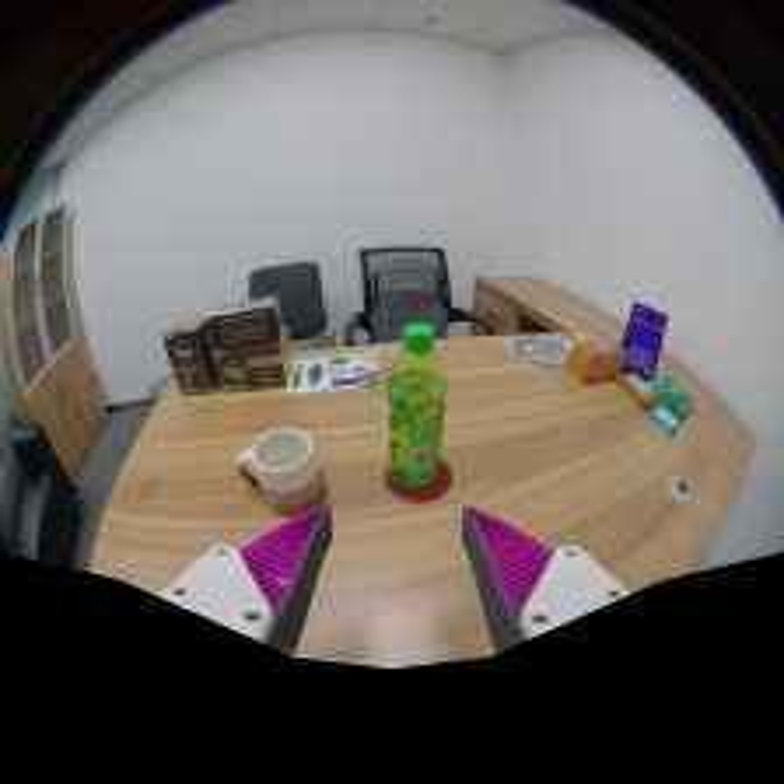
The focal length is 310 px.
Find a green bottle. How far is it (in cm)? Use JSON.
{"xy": [418, 379], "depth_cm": 28.8}
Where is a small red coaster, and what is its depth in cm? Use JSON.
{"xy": [442, 484], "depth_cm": 37.2}
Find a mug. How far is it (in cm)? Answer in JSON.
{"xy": [274, 460], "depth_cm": 35.8}
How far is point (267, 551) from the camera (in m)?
0.097
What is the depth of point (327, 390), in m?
0.570
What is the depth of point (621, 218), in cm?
84.4
